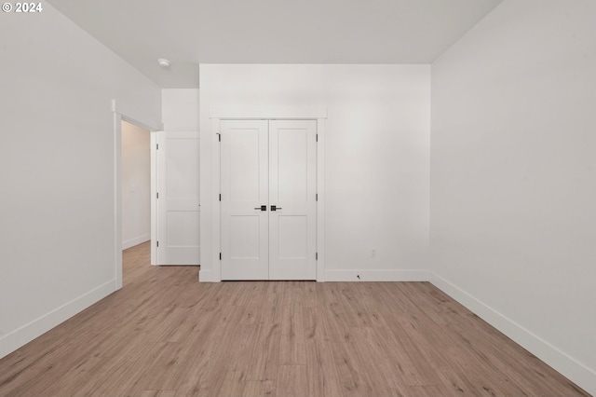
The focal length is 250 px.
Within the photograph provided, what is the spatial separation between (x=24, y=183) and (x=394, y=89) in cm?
411

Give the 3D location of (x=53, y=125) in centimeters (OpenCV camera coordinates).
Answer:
(-227, -68, 236)

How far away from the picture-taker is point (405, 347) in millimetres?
2035

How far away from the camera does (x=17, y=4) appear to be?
2068 mm

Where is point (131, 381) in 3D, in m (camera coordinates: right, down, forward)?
(-1.09, 1.20, 1.67)

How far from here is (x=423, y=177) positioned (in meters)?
3.55

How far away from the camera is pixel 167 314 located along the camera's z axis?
2580 mm

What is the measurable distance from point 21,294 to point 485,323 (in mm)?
4080

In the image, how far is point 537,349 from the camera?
194 centimetres

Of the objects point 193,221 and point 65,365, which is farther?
point 193,221

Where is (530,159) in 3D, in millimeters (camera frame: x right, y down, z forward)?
(1893, -315, 2064)

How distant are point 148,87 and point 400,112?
376 centimetres

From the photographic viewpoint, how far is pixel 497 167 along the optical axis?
7.84 feet

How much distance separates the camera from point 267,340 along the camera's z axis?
2125mm

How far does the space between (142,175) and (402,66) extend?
5.82 meters

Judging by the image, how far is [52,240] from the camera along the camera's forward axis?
2346 mm

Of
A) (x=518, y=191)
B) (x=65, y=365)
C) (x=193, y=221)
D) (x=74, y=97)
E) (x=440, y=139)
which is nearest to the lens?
(x=65, y=365)

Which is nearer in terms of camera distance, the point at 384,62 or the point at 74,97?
the point at 74,97

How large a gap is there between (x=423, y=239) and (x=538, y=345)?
1.70 m

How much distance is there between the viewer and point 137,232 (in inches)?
228

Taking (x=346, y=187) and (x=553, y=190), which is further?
(x=346, y=187)

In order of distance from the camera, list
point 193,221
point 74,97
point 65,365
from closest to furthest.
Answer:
point 65,365, point 74,97, point 193,221

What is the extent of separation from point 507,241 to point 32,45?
449 cm
